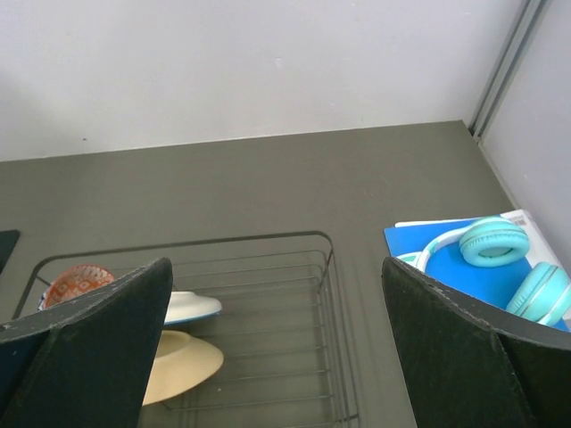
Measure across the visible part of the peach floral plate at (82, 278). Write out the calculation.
Actual size ≈ 8.7 cm
Opposite edges: (43, 294), (106, 269)
Apparent size = √((106 - 43)² + (294 - 269)²) = 68 px
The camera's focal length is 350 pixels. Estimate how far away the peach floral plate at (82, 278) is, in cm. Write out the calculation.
Distance from the camera = focal length · actual size / apparent size = 350 · 8.7 / 68 = 44.8 cm
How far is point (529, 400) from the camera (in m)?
0.06
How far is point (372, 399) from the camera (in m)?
0.44
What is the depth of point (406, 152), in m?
0.71
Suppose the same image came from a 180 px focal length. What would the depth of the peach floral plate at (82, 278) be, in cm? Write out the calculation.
Distance from the camera = focal length · actual size / apparent size = 180 · 8.7 / 68 = 23.0 cm
